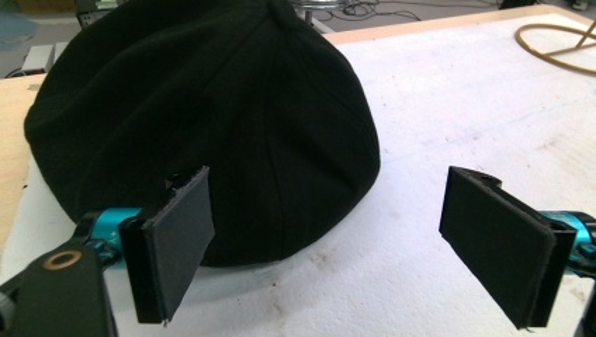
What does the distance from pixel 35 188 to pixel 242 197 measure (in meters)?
0.170

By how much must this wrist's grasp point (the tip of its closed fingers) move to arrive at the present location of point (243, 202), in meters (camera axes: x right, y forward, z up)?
(-0.039, 0.054, -0.011)

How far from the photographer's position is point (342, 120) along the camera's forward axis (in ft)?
0.629

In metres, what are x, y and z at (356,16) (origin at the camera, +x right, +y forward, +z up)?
(0.407, 2.126, 1.066)

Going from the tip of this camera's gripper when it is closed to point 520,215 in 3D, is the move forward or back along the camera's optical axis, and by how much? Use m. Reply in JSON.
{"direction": "back", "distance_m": 0.044}

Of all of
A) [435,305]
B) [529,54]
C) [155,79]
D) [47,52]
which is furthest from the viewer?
[47,52]

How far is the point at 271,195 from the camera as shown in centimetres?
17.1

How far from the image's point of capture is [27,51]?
1.519 meters

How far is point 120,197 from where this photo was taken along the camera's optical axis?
0.155 meters

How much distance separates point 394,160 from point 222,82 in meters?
0.167

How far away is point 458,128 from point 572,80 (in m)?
0.214

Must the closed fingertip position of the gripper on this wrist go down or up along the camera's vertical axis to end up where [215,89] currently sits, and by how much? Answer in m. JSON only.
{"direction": "up", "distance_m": 0.047}

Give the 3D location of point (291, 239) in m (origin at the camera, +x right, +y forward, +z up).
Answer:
(-0.004, 0.179, -0.042)

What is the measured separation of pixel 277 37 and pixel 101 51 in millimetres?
107

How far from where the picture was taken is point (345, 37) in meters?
0.429

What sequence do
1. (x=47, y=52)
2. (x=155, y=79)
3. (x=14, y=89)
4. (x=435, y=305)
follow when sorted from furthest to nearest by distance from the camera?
(x=47, y=52), (x=14, y=89), (x=435, y=305), (x=155, y=79)

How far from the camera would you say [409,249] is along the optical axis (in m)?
0.206

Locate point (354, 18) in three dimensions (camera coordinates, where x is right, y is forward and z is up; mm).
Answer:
(390, 2086, 1027)

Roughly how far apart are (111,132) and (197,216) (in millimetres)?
104

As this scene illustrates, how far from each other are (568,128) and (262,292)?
13.57 inches

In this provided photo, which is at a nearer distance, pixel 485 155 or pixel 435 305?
pixel 435 305

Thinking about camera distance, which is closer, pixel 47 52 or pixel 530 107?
pixel 530 107

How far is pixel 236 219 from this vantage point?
0.169m

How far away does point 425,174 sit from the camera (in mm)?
253

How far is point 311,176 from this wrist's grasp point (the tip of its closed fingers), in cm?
6.8

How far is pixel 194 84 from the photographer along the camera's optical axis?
5.87 inches
